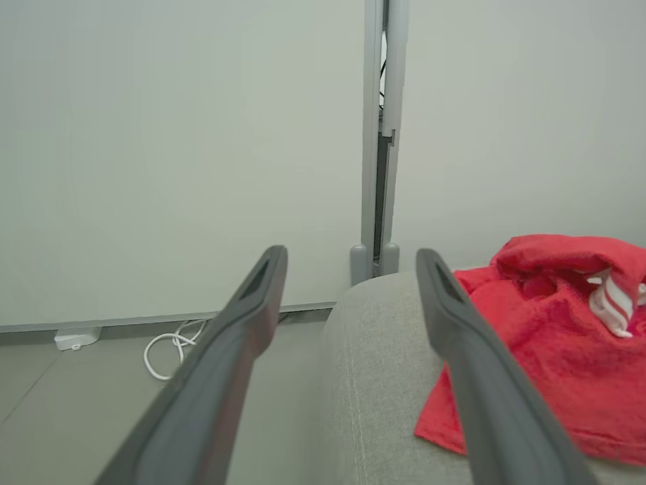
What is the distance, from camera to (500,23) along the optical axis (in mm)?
532

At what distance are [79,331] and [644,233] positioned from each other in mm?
1447

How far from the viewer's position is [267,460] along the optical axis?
59.2 cm

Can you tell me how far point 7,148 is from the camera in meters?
0.627

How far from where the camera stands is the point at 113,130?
62.1 centimetres

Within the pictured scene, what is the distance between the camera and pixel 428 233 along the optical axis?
2.462 ft

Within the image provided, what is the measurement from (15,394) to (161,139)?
65.0cm

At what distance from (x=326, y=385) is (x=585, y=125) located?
0.709 m

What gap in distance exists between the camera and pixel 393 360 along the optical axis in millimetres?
323

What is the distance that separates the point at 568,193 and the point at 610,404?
0.641 metres

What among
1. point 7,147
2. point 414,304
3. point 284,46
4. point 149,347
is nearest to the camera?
point 414,304

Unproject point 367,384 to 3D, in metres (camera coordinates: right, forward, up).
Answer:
(0.042, 0.312, -0.136)

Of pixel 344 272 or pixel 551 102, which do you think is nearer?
pixel 551 102

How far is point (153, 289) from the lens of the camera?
79.3 centimetres

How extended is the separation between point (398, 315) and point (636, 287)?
224 millimetres

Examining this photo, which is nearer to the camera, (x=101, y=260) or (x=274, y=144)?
(x=274, y=144)

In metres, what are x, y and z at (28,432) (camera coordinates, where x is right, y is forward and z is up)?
(-0.575, 0.659, -0.371)

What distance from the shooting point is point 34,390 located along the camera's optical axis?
74.9 centimetres

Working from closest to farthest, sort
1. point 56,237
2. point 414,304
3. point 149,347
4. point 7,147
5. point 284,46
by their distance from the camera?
point 414,304 → point 284,46 → point 7,147 → point 56,237 → point 149,347

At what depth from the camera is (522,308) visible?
0.246 meters

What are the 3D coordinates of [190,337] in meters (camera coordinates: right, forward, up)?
(-0.336, 0.864, -0.241)

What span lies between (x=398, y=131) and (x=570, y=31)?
0.352 m
